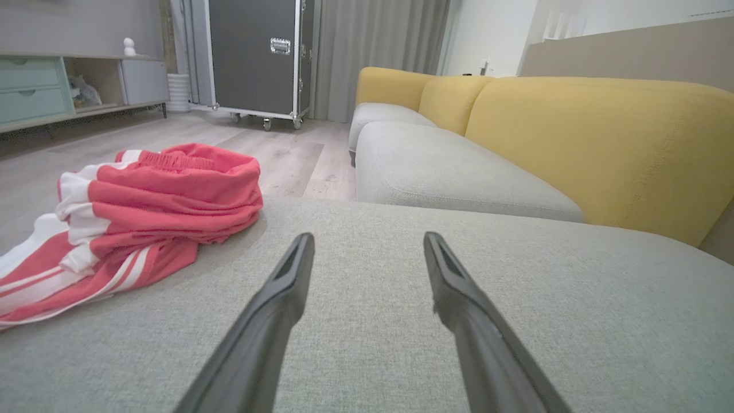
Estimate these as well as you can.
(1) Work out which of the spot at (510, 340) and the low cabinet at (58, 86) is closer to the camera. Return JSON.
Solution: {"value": "spot at (510, 340)"}
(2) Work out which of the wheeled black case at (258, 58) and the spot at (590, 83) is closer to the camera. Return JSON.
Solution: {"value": "spot at (590, 83)"}
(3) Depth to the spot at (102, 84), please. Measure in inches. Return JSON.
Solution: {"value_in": 74.8}
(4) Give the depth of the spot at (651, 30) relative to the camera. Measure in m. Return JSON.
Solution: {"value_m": 0.909}
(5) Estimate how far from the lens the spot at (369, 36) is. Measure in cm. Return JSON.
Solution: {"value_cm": 317.4}
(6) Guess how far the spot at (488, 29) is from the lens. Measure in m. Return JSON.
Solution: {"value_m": 2.110}
